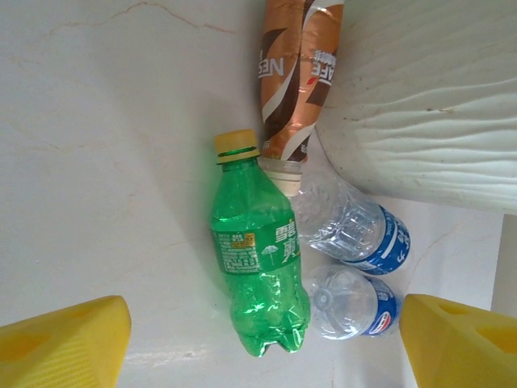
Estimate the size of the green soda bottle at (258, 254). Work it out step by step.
True size: about 15.4 cm
Endpoints: (236, 130), (274, 343)
Size in pixels = sqrt((274 - 236)^2 + (343 - 130)^2) = 216 px
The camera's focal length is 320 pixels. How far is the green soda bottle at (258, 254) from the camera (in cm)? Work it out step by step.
Depth = focal length * true size / size in pixels = 320 * 15.4 / 216 = 22.8 cm
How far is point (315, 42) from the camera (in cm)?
22.5
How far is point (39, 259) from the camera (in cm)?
18.4
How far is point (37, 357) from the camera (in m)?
0.061
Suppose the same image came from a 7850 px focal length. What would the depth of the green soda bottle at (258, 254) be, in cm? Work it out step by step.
Depth = focal length * true size / size in pixels = 7850 * 15.4 / 216 = 559.7 cm
